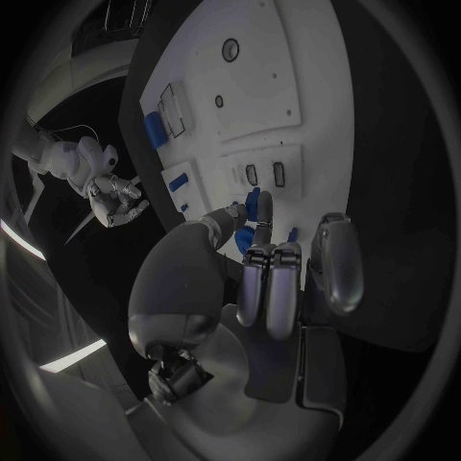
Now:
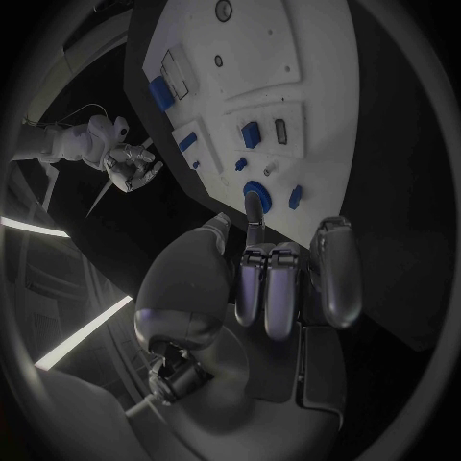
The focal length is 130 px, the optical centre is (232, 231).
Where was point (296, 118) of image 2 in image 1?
[295, 161]
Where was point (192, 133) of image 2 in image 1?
[183, 175]
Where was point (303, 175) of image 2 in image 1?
[299, 217]
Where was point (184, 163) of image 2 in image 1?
[172, 205]
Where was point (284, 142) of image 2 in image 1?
[282, 185]
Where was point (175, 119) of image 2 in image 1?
[166, 158]
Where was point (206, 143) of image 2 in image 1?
[198, 186]
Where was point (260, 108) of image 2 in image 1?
[259, 151]
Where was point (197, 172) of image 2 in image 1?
[184, 215]
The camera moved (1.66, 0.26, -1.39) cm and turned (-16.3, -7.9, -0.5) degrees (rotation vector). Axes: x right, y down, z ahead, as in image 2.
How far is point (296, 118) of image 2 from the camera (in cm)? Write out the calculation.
In image 1: (295, 161)
Lens distortion: too large to triangulate
Depth by eye ≈ 9.9 cm
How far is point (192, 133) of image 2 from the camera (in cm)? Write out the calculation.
In image 1: (183, 175)
Lens distortion: too large to triangulate
Depth by eye ≈ 22.3 cm
